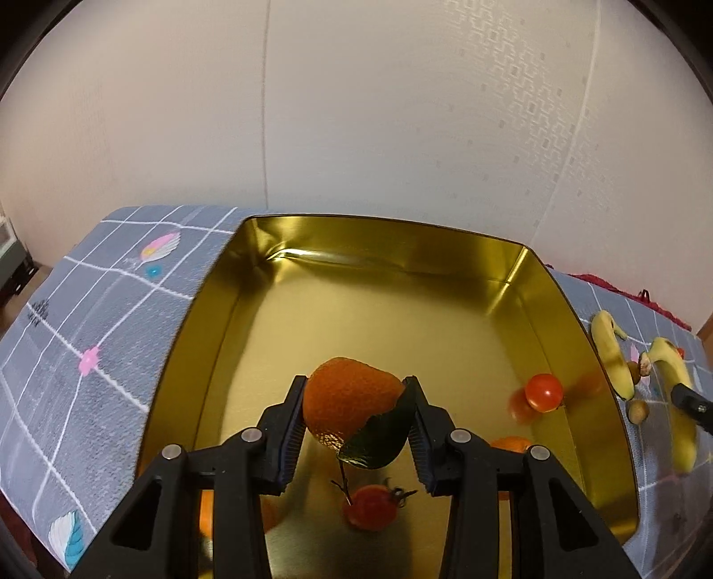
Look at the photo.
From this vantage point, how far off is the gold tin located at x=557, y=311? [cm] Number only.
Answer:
19
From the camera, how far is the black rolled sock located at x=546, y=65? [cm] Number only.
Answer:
No black rolled sock in this image
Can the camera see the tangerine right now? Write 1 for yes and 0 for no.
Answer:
1
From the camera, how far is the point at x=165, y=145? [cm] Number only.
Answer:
30
